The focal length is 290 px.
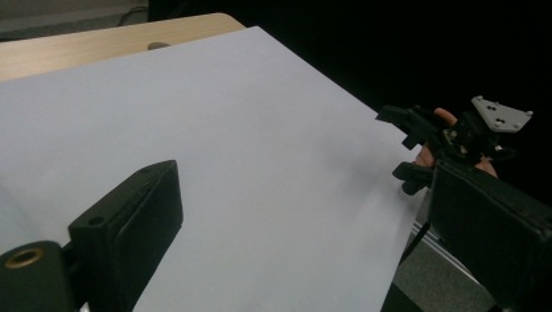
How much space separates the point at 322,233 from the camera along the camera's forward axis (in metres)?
0.366

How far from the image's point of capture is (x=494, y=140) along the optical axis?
0.325 meters

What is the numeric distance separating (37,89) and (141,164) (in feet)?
0.535

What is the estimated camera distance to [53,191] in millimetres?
281

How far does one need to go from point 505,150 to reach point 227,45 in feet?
1.593

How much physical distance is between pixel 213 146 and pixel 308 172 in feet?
0.467

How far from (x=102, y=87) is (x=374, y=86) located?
30.71 inches

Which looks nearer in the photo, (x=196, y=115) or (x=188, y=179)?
(x=188, y=179)

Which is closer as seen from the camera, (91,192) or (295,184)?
(91,192)

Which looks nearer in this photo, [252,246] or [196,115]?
[252,246]

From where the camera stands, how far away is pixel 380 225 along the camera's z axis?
41.1 centimetres

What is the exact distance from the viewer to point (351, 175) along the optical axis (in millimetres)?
458

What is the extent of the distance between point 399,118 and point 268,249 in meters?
0.248

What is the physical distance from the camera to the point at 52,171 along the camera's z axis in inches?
11.52

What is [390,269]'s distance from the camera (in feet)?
1.210

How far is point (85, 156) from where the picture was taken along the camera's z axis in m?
0.316

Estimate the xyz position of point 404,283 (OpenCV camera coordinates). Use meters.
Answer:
(0.561, 0.556, 1.242)

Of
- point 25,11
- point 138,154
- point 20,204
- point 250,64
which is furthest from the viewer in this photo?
point 25,11

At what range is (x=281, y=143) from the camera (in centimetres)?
44.5

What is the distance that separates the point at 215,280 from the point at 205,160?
15.1cm

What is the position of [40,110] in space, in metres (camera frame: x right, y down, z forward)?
(-0.274, -0.053, 0.331)

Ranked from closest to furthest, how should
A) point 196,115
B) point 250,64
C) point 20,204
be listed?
point 20,204, point 196,115, point 250,64

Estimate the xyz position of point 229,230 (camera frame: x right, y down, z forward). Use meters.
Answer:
(-0.053, 0.084, 0.321)
